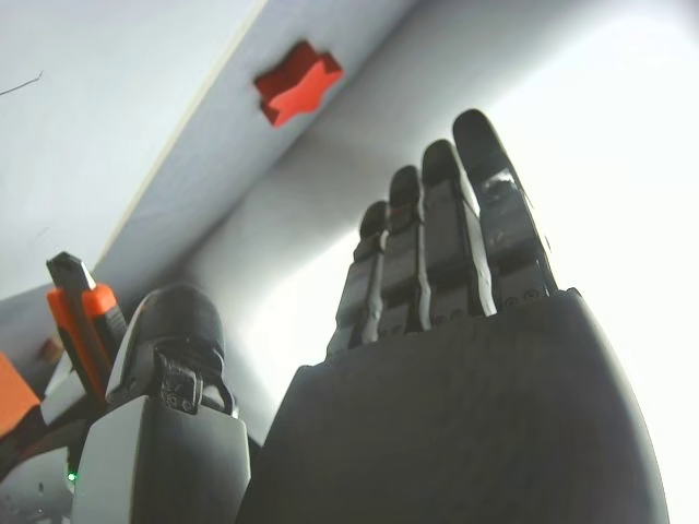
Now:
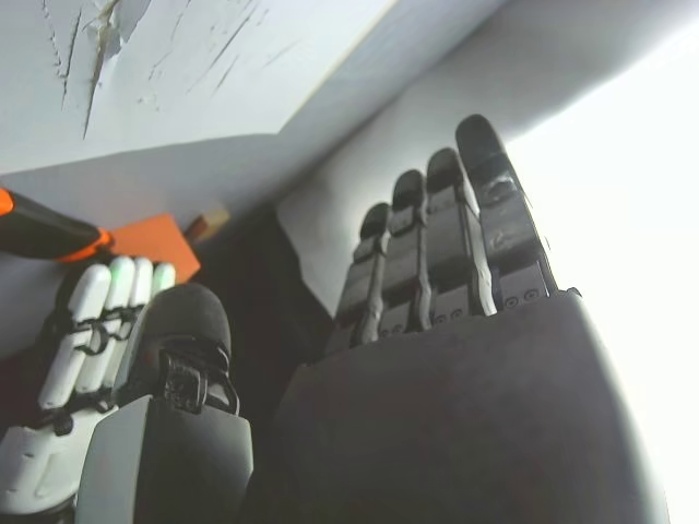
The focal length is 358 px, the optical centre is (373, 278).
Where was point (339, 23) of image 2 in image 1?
[101, 195]
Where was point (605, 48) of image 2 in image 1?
[401, 157]
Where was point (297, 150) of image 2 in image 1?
[141, 264]
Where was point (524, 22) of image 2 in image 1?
[333, 137]
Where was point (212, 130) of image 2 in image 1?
[3, 292]
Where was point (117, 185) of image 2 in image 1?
out of view
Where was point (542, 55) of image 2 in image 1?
[353, 164]
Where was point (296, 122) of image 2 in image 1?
[118, 252]
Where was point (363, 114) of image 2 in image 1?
[207, 221]
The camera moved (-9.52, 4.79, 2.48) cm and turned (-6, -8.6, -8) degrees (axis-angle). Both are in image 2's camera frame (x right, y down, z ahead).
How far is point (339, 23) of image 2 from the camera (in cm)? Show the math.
Match in image 1: (101, 195)
Lens distortion: small
Corrected for the turn = (101, 195) rotated by (6, 8.6, 8) degrees = (185, 132)
Disparity in x = 185 - 339 = -154 px
Pixels from centre = 185 - 373 = -188 px
Depth = (focal length * move right - pixels from centre * move ahead) / disparity = (358 * (-9.52) - (-188) * 2.48) / (-154) = (-3408.16 - (-466.24)) / (-154) = -2941.92 / (-154) = 19.1 cm
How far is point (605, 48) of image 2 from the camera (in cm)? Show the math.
Match in image 1: (401, 157)
Lens distortion: small
Corrected for the turn = (401, 157) rotated by (6, 8.6, 8) degrees = (479, 119)
Disparity in x = 479 - 605 = -126 px
Pixels from centre = 479 - 373 = 106 px
Depth = (focal length * move right - pixels from centre * move ahead) / disparity = (358 * (-9.52) - 106 * 2.48) / (-126) = (-3408.16 - 262.88) / (-126) = -3671.04 / (-126) = 29.1 cm
